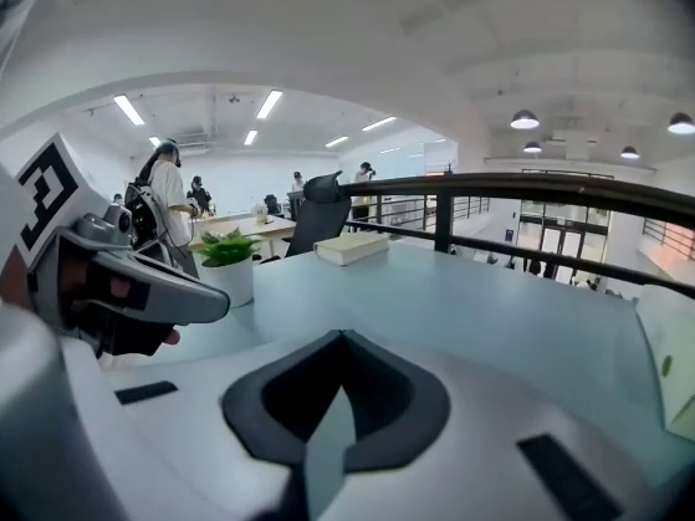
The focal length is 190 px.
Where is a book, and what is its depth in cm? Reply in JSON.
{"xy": [349, 248], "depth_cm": 54.5}
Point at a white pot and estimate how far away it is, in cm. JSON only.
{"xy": [233, 279], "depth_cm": 32.8}
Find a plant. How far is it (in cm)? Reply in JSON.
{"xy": [233, 248], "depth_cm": 32.8}
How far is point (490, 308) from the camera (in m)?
0.28
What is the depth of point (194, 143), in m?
4.50
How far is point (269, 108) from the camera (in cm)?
321.7
